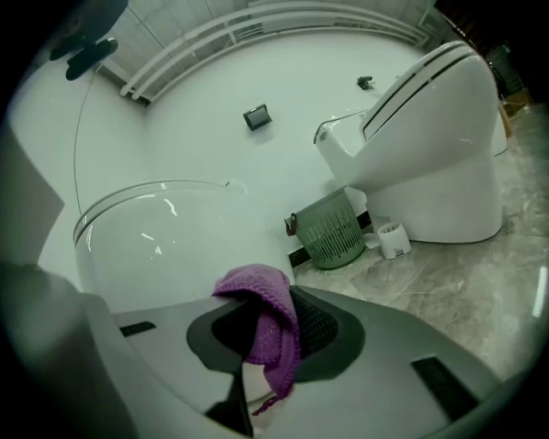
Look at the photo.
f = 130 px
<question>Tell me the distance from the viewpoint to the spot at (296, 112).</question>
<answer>Looks like 83.4 centimeters.</answer>
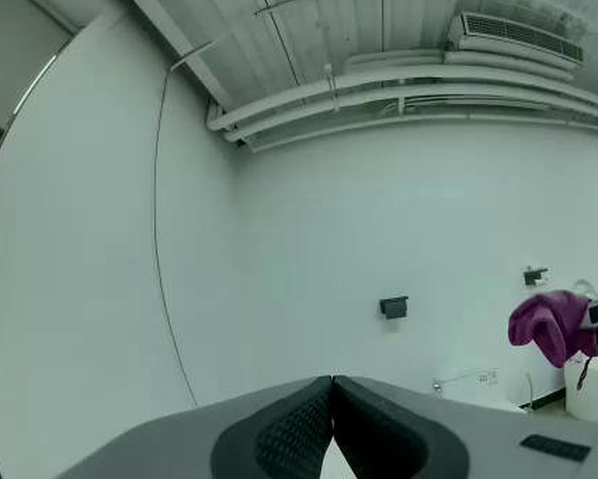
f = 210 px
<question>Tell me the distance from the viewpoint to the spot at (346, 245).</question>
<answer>Looks like 152.8 centimeters.</answer>
